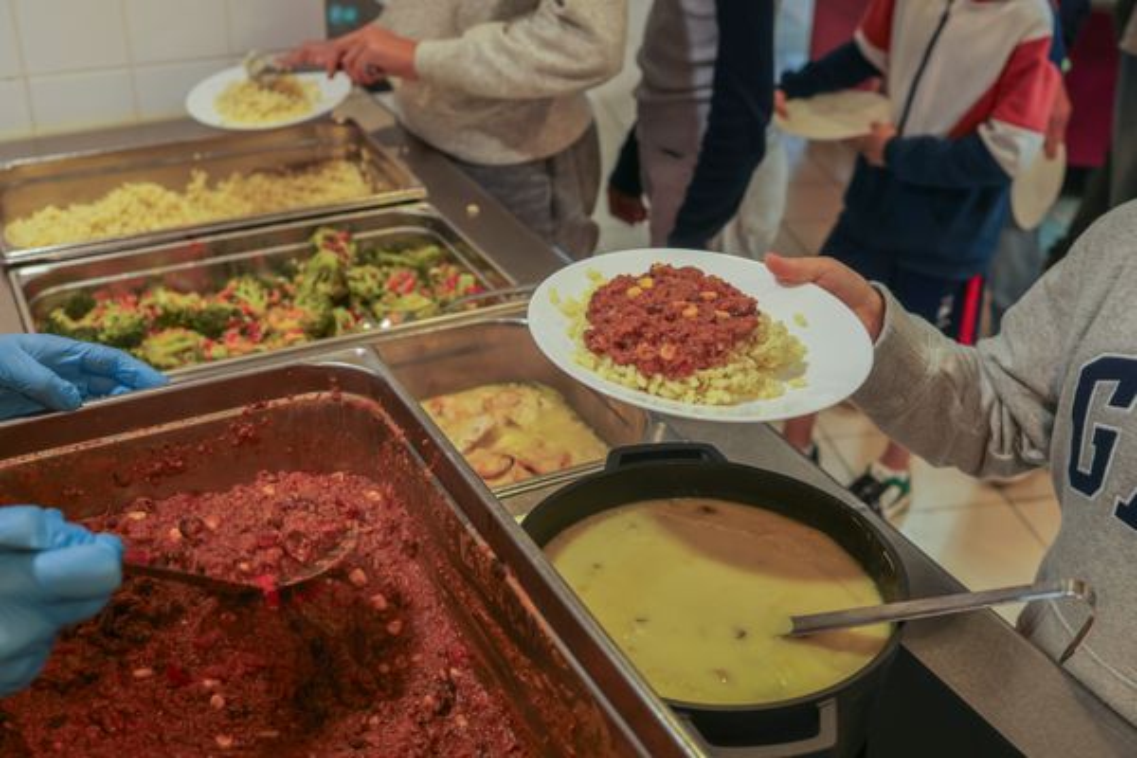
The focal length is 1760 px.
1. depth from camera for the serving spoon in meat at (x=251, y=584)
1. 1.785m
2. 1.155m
2.
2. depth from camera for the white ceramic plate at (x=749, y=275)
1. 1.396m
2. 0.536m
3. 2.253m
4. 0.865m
1.
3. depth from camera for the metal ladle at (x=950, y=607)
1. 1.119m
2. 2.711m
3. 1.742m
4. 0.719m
1.
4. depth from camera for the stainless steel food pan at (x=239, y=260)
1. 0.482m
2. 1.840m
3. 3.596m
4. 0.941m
2.
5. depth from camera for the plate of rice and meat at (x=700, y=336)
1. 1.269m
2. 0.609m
1.
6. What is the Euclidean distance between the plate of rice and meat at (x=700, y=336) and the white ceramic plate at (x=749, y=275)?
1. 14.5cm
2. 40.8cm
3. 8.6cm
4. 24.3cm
1.
